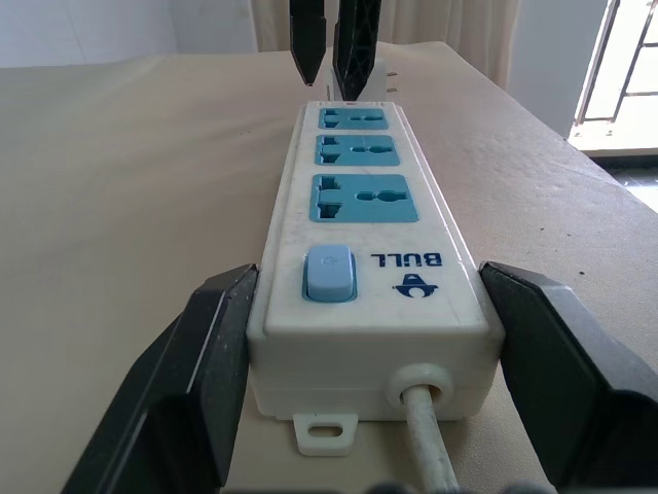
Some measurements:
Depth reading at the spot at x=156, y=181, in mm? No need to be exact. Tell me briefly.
230 mm.
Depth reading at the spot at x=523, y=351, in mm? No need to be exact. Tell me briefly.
78 mm.
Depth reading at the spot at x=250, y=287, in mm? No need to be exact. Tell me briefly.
95 mm.
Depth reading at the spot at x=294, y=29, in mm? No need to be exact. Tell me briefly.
242 mm.
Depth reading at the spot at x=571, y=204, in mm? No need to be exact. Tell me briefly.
186 mm.
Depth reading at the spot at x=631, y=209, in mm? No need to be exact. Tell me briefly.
181 mm.
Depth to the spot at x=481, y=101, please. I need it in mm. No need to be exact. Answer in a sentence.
The spot at x=481, y=101 sits about 328 mm away.
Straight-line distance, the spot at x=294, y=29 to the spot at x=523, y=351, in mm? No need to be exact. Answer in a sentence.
That's roughly 231 mm.
